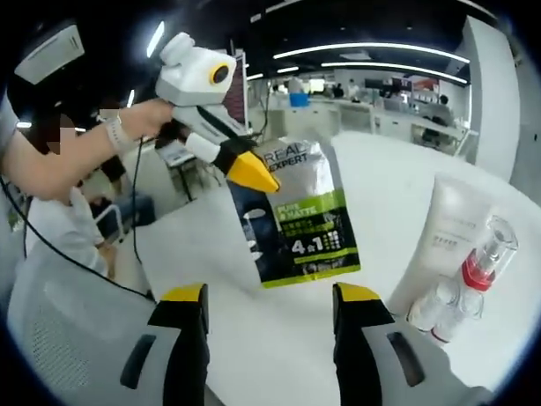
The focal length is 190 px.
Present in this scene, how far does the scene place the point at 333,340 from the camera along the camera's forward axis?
0.535 feet

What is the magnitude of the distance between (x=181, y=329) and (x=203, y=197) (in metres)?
0.459

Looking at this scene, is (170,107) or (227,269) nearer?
(170,107)

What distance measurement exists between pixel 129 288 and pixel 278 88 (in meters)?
5.201

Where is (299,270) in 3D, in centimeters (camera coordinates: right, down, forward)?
(3.2, 7.7, 20.1)

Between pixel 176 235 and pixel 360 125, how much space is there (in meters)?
1.960

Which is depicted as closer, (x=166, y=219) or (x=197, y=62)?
(x=197, y=62)

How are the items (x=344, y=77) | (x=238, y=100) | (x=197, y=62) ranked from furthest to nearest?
1. (x=344, y=77)
2. (x=238, y=100)
3. (x=197, y=62)

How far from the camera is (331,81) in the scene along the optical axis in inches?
162.97

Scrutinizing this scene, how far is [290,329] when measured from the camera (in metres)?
0.185

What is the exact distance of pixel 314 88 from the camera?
14.260ft

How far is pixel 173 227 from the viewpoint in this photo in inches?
15.35

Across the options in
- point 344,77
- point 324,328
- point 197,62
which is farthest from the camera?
point 344,77

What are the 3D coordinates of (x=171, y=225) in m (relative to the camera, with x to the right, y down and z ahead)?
(-0.237, 0.052, 0.401)

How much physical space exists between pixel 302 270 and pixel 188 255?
0.219 m

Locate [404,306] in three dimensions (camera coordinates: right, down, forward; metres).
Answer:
(0.130, 0.100, 0.125)

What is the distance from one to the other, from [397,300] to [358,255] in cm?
6.9

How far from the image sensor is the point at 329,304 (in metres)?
0.206

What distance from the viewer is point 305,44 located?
3.438m

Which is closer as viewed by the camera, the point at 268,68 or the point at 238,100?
the point at 238,100

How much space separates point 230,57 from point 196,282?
0.309 metres

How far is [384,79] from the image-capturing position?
3.353 metres

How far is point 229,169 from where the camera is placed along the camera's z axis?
16.9 centimetres
